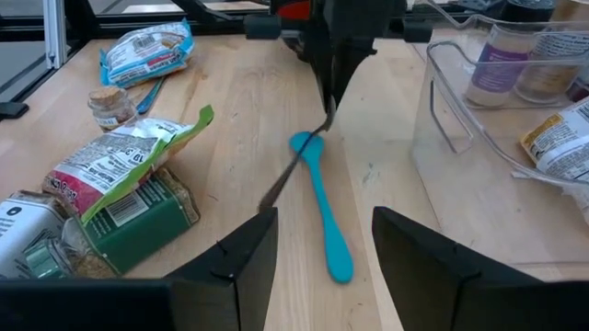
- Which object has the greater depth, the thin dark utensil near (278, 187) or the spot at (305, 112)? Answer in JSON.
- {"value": "spot at (305, 112)"}
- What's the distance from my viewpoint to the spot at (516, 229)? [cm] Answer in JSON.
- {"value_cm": 24.6}
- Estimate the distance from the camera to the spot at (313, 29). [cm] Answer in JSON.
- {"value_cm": 27.7}
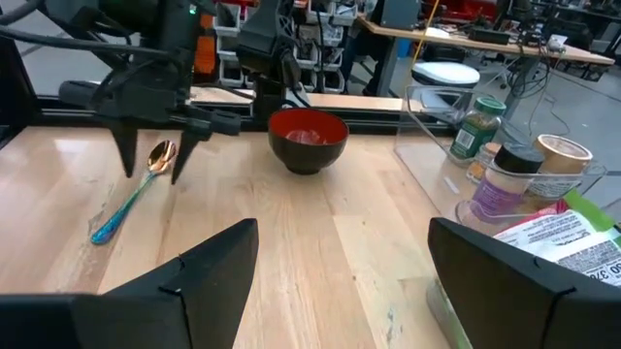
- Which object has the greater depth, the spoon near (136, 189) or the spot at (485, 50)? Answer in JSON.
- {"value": "spot at (485, 50)"}
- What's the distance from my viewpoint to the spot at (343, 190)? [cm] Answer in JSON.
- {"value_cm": 43.7}
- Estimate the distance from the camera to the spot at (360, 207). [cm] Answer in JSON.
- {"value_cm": 41.1}
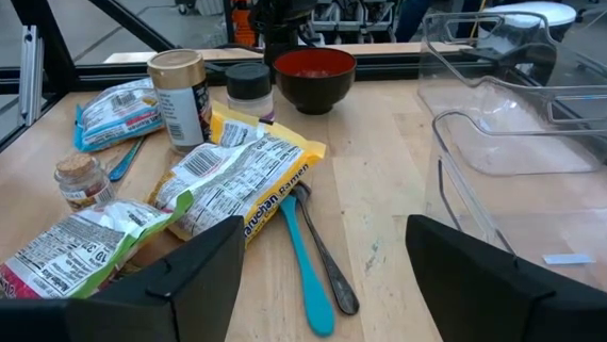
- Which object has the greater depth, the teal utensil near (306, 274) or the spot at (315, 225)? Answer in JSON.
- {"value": "spot at (315, 225)"}
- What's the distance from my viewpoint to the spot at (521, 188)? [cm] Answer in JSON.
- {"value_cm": 36.1}
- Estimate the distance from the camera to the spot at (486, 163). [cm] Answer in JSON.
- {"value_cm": 39.0}
